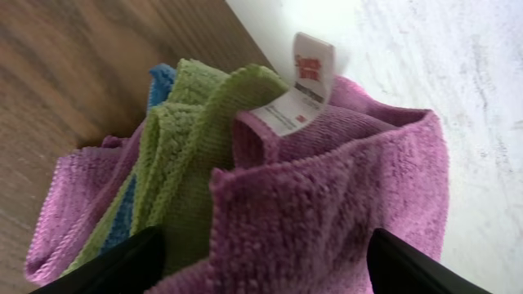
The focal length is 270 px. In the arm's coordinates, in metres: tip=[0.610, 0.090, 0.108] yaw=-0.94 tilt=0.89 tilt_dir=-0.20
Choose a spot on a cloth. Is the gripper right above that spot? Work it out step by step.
Cloth: at (331, 182)
Going straight down, the gripper lands at: (261, 240)
Error right in the image ≈ 0.001 m
Error up in the image ≈ 0.022 m
Image right, in the arm's axes = (cos(yaw), sin(yaw)) = (cos(-0.94), sin(-0.94)) = (0.590, -0.808)
Image up, in the arm's axes = (-sin(yaw), cos(yaw)) = (0.808, 0.590)
Move = error right * image right + error up * image up = 0.001 * (0.590, -0.808) + 0.022 * (0.808, 0.590) = (0.018, 0.012) m
Goal = tip + move = (0.610, 0.090) + (0.018, 0.012) = (0.628, 0.102) m
Length of the move = sqrt(0.018^2 + 0.012^2) = 0.022 m
Lined up (within 0.02 m)? 0.022 >= 0.02, so no
